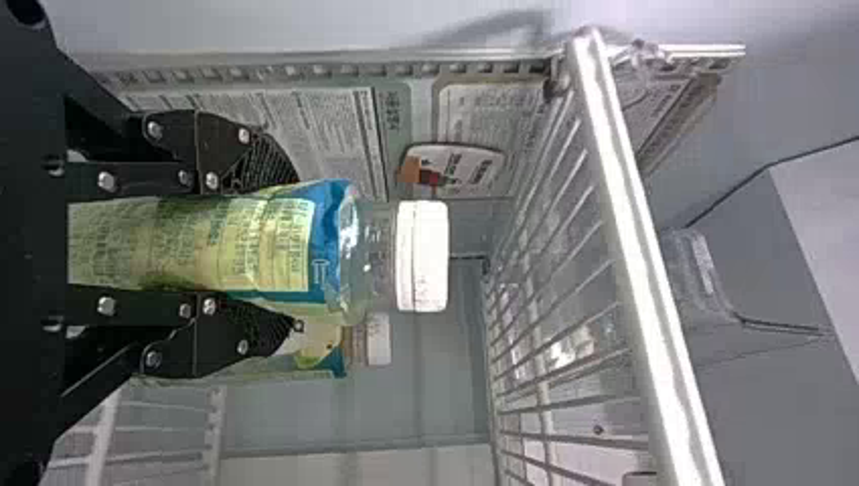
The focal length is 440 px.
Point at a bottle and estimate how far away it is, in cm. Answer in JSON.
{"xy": [327, 256], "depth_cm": 13.3}
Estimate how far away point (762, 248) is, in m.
0.345
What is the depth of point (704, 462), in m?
0.124
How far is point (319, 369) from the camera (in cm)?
31.2
